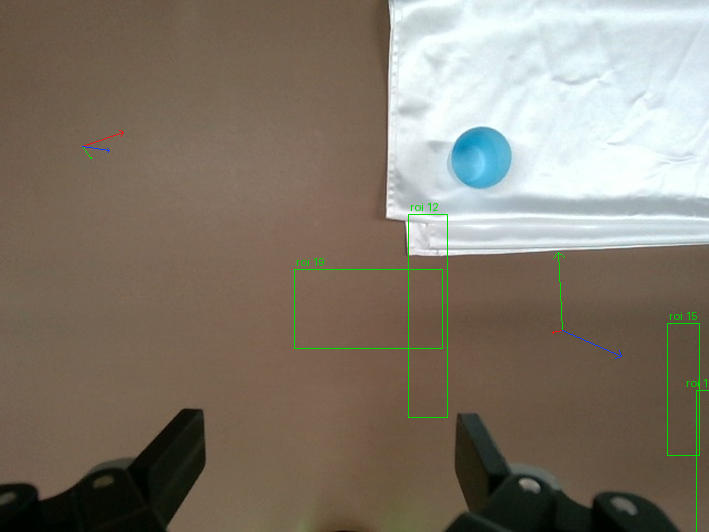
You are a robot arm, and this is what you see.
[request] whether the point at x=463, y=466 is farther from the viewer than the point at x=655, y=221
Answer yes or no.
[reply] no
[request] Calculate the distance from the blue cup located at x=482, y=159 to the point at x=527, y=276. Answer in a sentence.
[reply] The segment joining the blue cup located at x=482, y=159 and the point at x=527, y=276 has a length of 7.6 in.
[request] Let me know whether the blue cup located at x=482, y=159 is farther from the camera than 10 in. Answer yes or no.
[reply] yes
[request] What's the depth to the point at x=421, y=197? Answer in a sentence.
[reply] Relative to the camera, the point at x=421, y=197 sits at a depth of 24.1 in.
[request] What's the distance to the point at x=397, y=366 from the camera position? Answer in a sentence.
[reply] The image puts the point at x=397, y=366 at a depth of 26.0 in.
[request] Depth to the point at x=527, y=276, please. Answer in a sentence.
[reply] The distance between the lens and the point at x=527, y=276 is 24.9 in.
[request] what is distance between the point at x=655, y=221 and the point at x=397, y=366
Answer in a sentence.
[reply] The segment joining the point at x=655, y=221 and the point at x=397, y=366 has a length of 16.8 in.
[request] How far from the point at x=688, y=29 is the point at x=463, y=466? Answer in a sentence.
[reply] The 3D distance between the point at x=463, y=466 and the point at x=688, y=29 comes to 27.9 in.
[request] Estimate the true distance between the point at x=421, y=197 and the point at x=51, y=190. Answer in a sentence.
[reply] The direct distance between the point at x=421, y=197 and the point at x=51, y=190 works out to 21.6 in.
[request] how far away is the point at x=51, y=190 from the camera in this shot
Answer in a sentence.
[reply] Measured from the camera, the point at x=51, y=190 is 25.0 in away.
